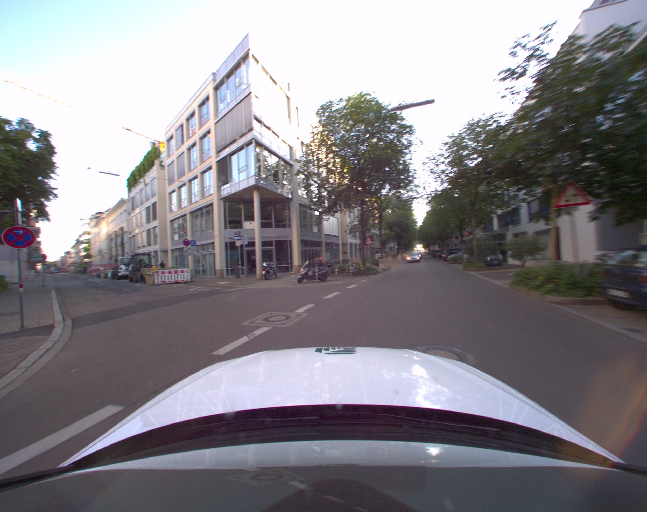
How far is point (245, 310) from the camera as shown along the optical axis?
7.64 metres

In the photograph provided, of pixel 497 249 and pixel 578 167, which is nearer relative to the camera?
pixel 578 167

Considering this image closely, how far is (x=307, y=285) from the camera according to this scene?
13.9m

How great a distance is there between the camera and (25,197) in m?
20.0

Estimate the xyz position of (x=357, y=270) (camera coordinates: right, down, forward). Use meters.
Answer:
(2.64, 1.11, 19.34)

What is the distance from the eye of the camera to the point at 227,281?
1821 centimetres

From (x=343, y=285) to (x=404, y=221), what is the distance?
110 ft

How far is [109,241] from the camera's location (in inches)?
2416

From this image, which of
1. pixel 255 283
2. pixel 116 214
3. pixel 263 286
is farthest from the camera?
pixel 116 214

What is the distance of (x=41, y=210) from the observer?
61.7 ft

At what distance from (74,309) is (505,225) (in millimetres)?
38107

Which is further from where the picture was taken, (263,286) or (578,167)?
(263,286)

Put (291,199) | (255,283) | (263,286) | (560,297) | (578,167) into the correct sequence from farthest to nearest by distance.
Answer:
(291,199) > (255,283) > (263,286) > (578,167) > (560,297)

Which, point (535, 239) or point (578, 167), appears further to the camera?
point (535, 239)

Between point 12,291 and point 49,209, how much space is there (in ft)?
21.9

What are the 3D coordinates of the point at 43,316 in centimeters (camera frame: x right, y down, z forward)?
(-914, 195, 860)

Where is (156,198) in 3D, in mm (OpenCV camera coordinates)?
(-21288, -7317, 32883)

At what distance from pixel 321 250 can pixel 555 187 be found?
22.1 metres

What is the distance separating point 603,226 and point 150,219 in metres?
45.3

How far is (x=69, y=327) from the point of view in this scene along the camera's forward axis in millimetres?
7158

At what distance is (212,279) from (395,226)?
104ft

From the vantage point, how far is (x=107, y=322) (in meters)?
7.20

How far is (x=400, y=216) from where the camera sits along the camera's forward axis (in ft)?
144
